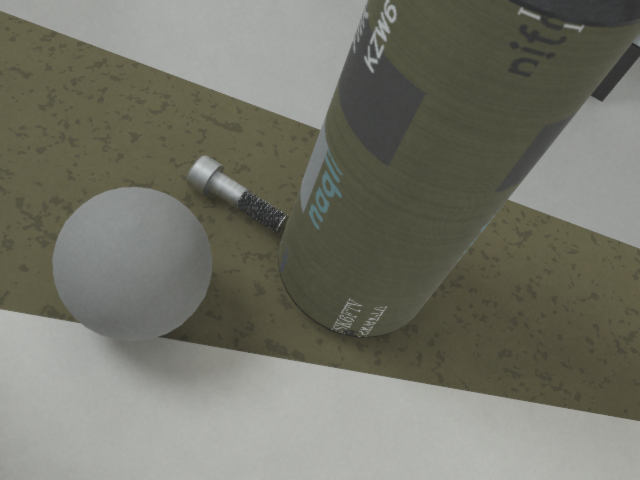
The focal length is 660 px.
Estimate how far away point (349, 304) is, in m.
0.20
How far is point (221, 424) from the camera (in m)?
0.19
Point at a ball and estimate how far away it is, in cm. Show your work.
Pixel: (132, 264)
Endpoints: (77, 319), (187, 208)
Span in the image = sqrt((187 - 77)**2 + (319 - 208)**2) = 156 px
True span ~ 4.1 cm
Distance from the camera = focal length * true span / span in the image = 660 * 4.1 / 156 = 17.3 cm
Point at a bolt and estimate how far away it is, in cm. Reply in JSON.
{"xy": [233, 193], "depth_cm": 22.5}
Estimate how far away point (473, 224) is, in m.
0.17
